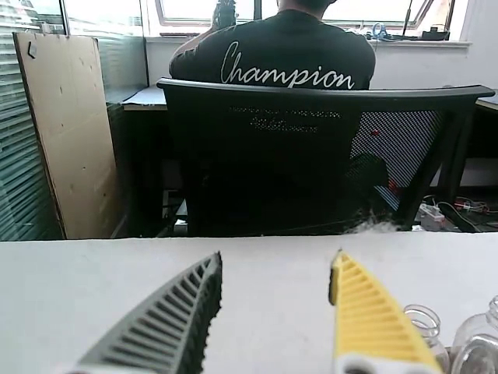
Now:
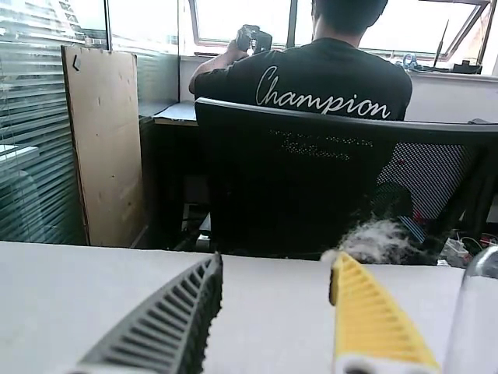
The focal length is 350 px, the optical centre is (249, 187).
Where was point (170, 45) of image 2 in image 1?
[134, 27]
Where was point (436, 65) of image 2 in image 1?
[406, 34]
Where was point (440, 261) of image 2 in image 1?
[414, 226]
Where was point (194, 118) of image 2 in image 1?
[164, 102]
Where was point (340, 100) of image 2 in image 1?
[305, 72]
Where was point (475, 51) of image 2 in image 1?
[442, 17]
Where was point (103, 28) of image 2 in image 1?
[57, 12]
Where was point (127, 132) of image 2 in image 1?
[95, 120]
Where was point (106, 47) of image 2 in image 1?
[64, 32]
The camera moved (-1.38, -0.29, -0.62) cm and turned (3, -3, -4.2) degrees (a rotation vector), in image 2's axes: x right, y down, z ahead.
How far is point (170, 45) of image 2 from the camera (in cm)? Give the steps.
Same point in image 1: (134, 27)
Lens distortion: small
Without the rotation = (134, 27) rotated by (-3, 3, 4.2) degrees = (167, 44)
Disparity in x = 167 - 170 = -3 px, too small to triangulate
Depth ≈ 172.1 cm
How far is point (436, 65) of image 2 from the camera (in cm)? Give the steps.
Same point in image 1: (406, 34)
Lens distortion: small
Without the rotation = (406, 34) rotated by (-3, 3, 4.2) degrees = (435, 64)
Disparity in x = 435 - 436 = -1 px, too small to triangulate
Depth ≈ 198.5 cm
